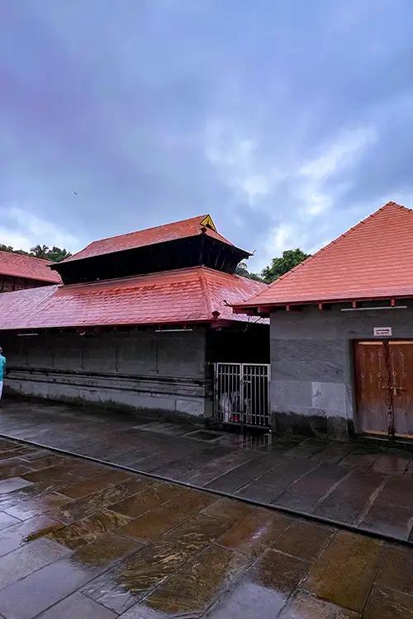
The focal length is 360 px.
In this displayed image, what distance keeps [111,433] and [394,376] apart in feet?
18.5

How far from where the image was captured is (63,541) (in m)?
3.33

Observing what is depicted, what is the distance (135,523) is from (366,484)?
2963 millimetres

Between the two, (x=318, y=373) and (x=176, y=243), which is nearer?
(x=318, y=373)

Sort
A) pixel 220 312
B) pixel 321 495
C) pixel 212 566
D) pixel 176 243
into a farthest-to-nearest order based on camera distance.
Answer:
pixel 176 243 → pixel 220 312 → pixel 321 495 → pixel 212 566

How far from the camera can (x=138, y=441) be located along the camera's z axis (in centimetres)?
689

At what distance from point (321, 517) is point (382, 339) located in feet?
12.8

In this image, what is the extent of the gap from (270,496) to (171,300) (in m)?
5.84

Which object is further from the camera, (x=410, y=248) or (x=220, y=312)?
(x=220, y=312)

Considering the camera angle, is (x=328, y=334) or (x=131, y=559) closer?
(x=131, y=559)

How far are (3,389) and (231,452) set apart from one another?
1076 centimetres

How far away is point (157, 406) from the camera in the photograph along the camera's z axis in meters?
9.33

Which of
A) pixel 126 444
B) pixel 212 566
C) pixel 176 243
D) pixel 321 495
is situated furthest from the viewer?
pixel 176 243

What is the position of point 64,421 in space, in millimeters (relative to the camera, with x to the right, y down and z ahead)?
(-3375, 2667, 8688)

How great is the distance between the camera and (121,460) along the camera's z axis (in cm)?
571

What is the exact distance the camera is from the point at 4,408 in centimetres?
1032

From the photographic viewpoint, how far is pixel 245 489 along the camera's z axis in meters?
4.56

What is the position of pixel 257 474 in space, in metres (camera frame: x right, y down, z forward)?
(0.71, 2.31, 5.09)

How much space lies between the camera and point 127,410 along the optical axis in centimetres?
988

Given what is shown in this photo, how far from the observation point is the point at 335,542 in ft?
10.9

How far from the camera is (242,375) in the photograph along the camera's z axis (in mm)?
8297

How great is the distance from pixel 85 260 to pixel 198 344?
258 inches

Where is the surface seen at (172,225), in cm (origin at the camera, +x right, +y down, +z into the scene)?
(-120, -293, 1275)
